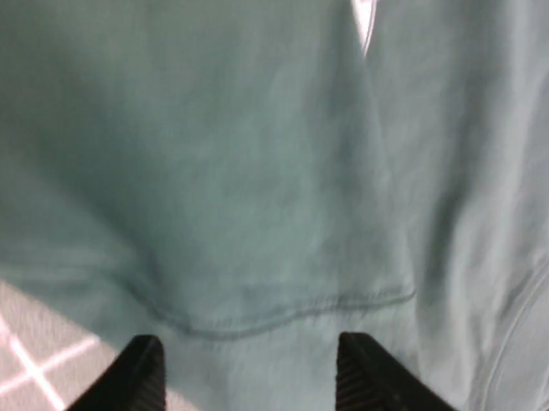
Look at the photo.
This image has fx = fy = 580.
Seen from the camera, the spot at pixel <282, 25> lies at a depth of 15.2 centimeters.
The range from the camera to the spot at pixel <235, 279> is 16.6 centimeters.
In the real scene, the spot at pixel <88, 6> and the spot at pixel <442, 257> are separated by 13.0 centimeters, point to point.
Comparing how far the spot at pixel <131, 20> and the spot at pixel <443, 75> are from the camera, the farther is the spot at pixel <443, 75>.
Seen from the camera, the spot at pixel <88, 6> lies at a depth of 13.3 centimeters.
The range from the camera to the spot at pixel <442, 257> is 19.3 centimeters.
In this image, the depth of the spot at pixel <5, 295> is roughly 15.0 centimeters.
